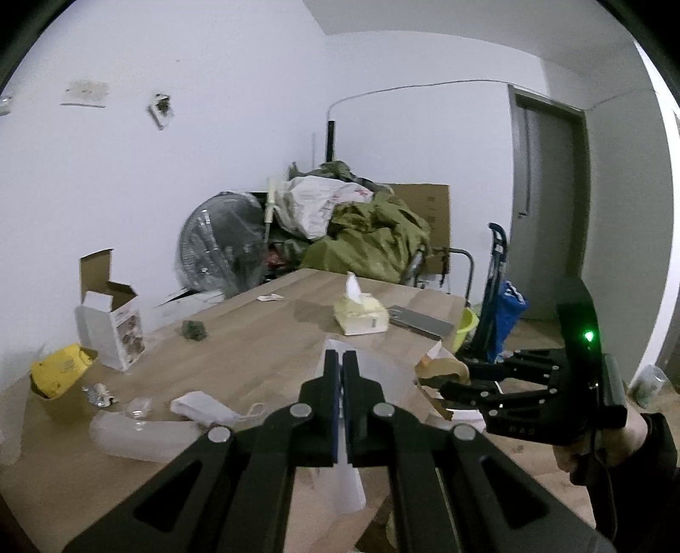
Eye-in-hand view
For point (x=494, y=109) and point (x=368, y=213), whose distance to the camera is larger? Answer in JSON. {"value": "point (x=494, y=109)"}
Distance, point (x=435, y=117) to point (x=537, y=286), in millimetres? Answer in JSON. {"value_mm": 1853}
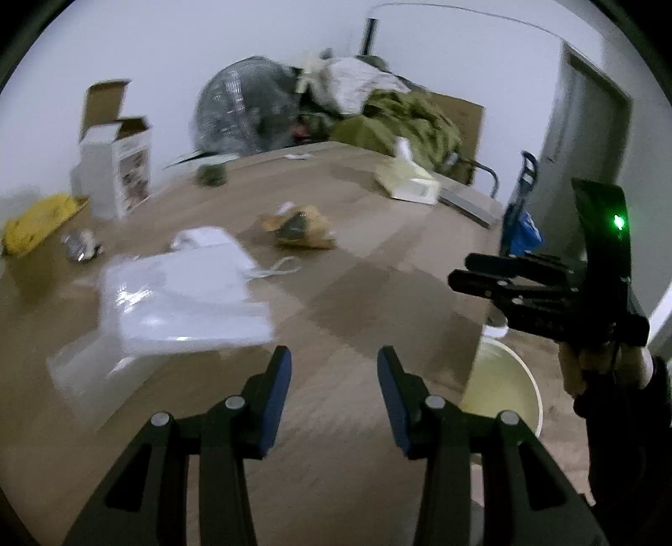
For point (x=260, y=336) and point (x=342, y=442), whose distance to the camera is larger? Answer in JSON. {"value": "point (x=260, y=336)"}
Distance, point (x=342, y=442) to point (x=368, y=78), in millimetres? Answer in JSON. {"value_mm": 1176}
